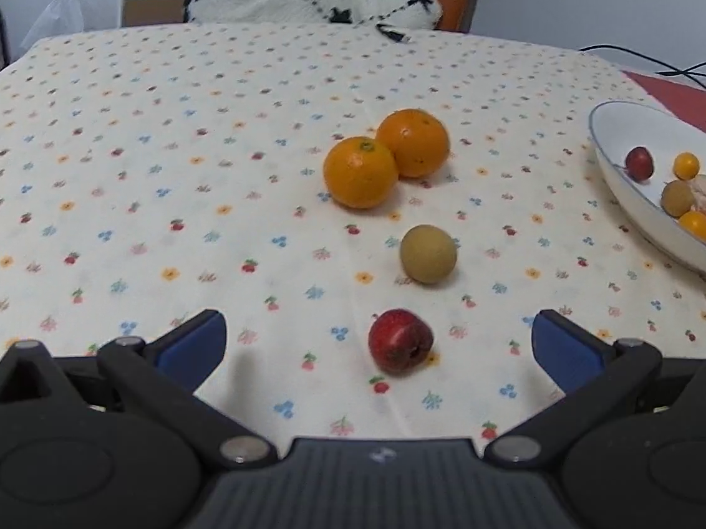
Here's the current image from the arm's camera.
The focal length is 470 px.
Measure the straight-line distance from the brown longan at (428, 253) to the floral tablecloth at (106, 174). A rough figure will do. Spell it out.
Answer: seven inches
Before the grasp: does the small red fruit at (401, 341) fit within a 2.3 inches grip aperture? Yes or no?
Answer: yes
Could you figure out which of the small red fruit at (401, 341) and the white plate at (615, 124) is farther away?
Answer: the white plate
Width across the brown longan at (428, 253), please. A rough figure will do. Spell it out.
Answer: one inch
Tell me the distance from the camera to the brown longan at (428, 253). A rough figure will do. Spell it out.
Answer: eight inches
